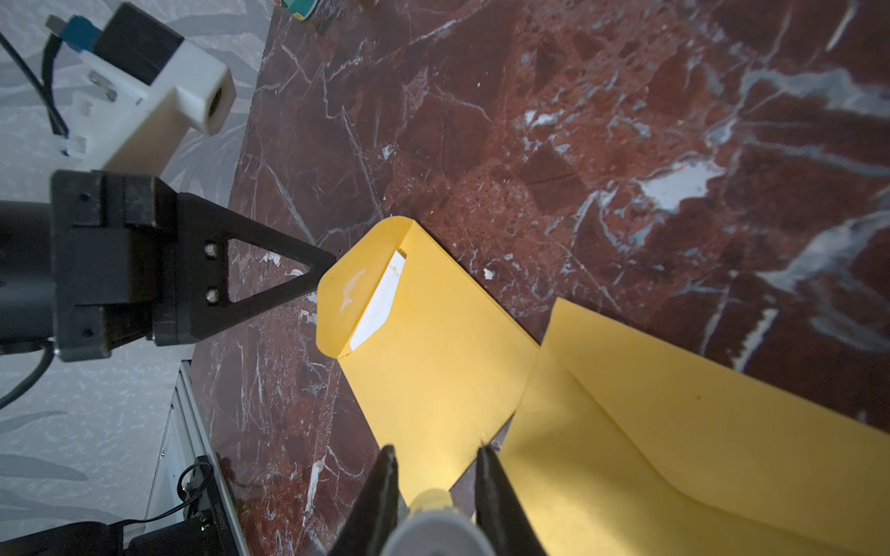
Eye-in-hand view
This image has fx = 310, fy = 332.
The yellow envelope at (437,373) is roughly 0.13 m across.
